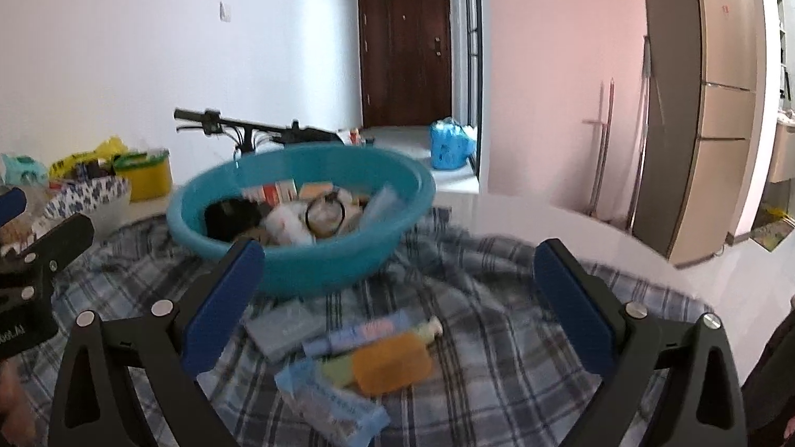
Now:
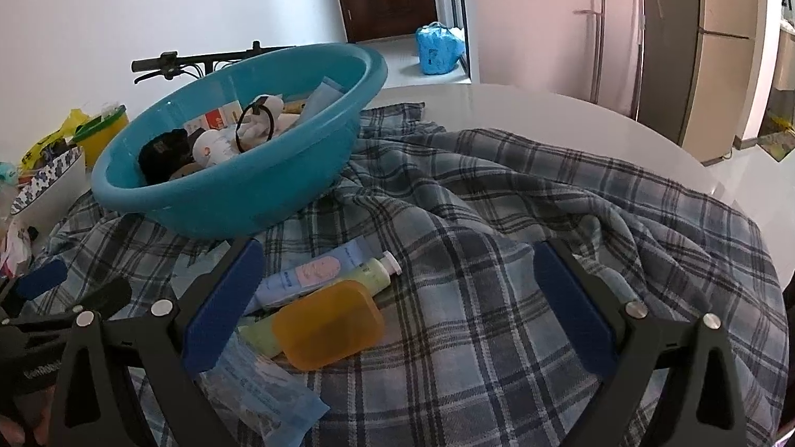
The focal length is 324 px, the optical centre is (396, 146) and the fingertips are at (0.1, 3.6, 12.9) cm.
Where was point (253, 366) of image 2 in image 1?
[332, 390]
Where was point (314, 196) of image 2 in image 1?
[367, 275]
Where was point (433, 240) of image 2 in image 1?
[466, 312]
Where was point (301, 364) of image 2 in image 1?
[369, 390]
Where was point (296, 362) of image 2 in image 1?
[365, 388]
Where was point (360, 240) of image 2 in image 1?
[407, 309]
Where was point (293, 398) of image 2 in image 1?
[371, 411]
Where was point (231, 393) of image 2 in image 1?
[321, 407]
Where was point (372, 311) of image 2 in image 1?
[425, 355]
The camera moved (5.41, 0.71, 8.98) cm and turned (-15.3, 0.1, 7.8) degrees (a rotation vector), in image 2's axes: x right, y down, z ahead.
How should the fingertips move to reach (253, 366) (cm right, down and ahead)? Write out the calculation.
In image 1: (332, 390)
Lens distortion: too large to triangulate
Estimated depth ~ 13.1 cm
Right of the camera ~ -7.6 cm
Down from the camera ~ 11.8 cm
Offset = (right, down, depth) - fingertips = (-7.6, 11.8, 13.1) - (0.1, 3.6, 12.9) = (-7.7, 8.2, 0.2) cm
If I closed now, would that point be between the fingertips? no
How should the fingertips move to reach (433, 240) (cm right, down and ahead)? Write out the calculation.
In image 1: (466, 312)
Lens distortion: too large to triangulate
Estimated depth ~ 19.8 cm
Right of the camera ~ 2.3 cm
Down from the camera ~ 6.0 cm
Offset = (right, down, depth) - fingertips = (2.3, 6.0, 19.8) - (0.1, 3.6, 12.9) = (2.2, 2.4, 6.9) cm
If I closed now, would that point be between the fingertips? no
